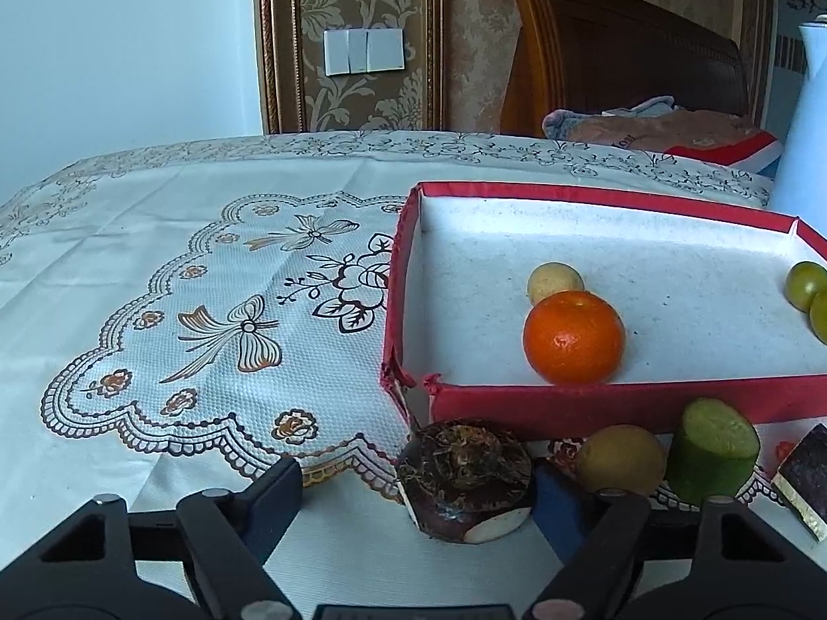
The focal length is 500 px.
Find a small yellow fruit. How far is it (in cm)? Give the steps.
Pixel: (549, 278)
Edge pixels: (527, 288), (577, 272)
Apparent size = sqrt((577 - 527)^2 + (288 - 272)^2) = 52 px
Physical size: about 2.6 cm
Distance = focal length * physical size / apparent size = 500 * 2.6 / 52 = 25.0 cm
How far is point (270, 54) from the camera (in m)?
0.736
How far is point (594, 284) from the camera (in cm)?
27.7
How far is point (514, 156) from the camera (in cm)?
50.9
